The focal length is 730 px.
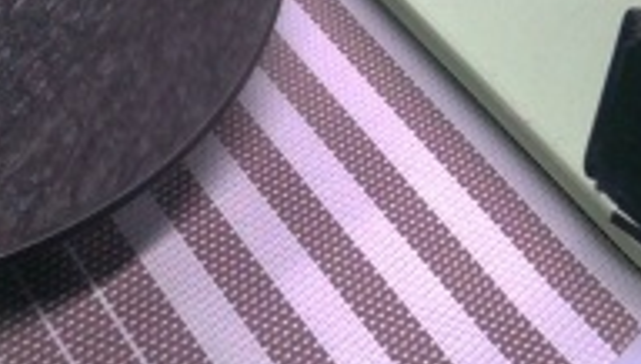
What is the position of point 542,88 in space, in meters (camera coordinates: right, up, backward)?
(0.058, 0.026, -0.207)

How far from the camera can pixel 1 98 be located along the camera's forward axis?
154 millimetres

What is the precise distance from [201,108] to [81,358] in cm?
6.0

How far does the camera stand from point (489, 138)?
0.204m

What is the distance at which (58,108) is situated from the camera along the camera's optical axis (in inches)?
6.10

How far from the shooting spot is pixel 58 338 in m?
0.153

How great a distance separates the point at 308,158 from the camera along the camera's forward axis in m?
0.187

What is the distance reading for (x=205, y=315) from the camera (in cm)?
16.5

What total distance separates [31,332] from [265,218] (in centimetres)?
6.0

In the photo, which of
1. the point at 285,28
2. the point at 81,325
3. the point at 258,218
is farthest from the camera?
the point at 285,28

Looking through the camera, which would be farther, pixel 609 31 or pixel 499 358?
pixel 609 31

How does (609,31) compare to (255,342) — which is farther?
(609,31)

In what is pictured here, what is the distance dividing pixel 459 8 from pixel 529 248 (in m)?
0.068

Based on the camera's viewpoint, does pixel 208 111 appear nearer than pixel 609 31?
Yes

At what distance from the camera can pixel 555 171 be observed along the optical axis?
0.200 metres

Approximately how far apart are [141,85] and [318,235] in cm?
5.6

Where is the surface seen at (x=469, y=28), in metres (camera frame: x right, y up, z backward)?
(0.040, 0.043, -0.209)

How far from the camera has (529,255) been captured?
194mm

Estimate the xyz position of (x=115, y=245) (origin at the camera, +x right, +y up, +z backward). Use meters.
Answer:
(-0.047, -0.015, -0.164)

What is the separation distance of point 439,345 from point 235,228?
0.053 meters

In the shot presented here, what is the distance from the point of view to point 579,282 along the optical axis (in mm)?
195

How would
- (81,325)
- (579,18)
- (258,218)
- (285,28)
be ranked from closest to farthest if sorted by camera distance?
(81,325) < (258,218) < (285,28) < (579,18)
